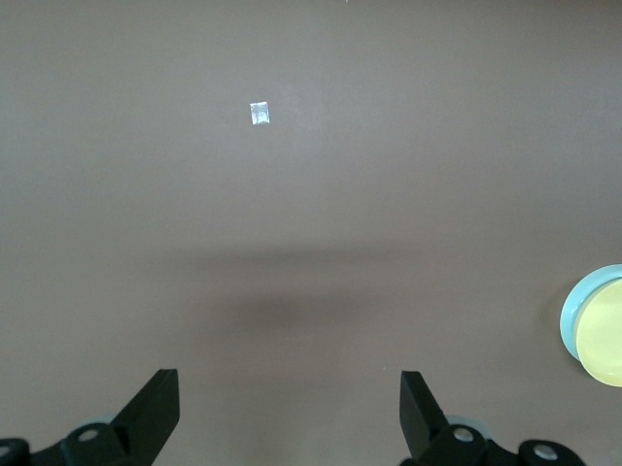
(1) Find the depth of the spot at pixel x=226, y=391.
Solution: ~60.6 cm
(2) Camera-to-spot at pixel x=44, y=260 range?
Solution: ~55.2 cm
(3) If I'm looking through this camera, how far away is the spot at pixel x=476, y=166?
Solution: ~56.6 cm
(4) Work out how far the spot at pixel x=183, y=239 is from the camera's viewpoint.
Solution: ~55.8 cm
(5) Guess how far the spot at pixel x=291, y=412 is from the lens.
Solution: ~61.9 cm
